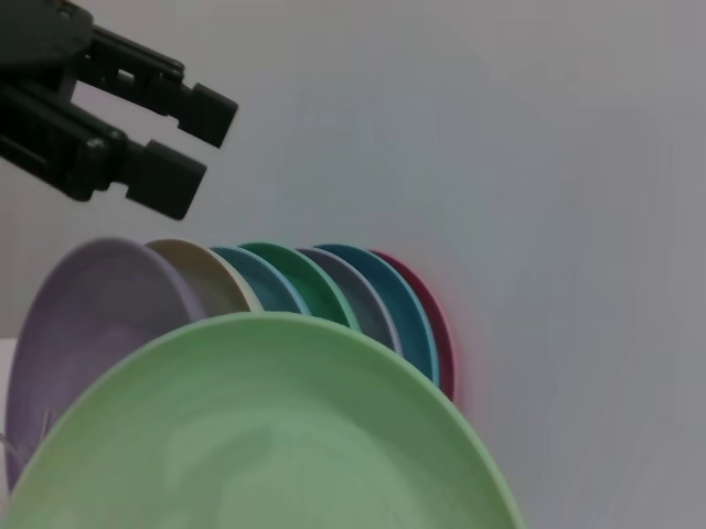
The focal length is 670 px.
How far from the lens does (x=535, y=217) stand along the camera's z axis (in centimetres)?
41.5

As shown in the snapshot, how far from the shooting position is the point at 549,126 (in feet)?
1.346

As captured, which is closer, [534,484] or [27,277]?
[534,484]

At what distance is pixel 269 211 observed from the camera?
560mm

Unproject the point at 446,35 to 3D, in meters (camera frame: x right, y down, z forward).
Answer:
(0.058, -0.156, 0.455)

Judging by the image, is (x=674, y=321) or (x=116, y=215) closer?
(x=674, y=321)

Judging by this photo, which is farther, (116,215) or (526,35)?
(116,215)

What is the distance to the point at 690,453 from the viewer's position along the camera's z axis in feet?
1.189

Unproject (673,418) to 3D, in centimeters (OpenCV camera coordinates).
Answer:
(17.0, 8.3, 36.7)

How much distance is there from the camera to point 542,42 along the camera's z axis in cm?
41.3

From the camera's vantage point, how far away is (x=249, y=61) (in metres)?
0.576

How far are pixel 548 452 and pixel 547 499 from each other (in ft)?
0.094

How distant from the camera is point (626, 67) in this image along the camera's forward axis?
1.253 ft

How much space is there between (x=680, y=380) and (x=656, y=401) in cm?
1.7

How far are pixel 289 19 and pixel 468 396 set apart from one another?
33.3cm

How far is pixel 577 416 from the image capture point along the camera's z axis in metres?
0.399

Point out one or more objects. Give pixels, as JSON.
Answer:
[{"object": "plate", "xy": [266, 431]}]

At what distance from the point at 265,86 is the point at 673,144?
33.1 centimetres
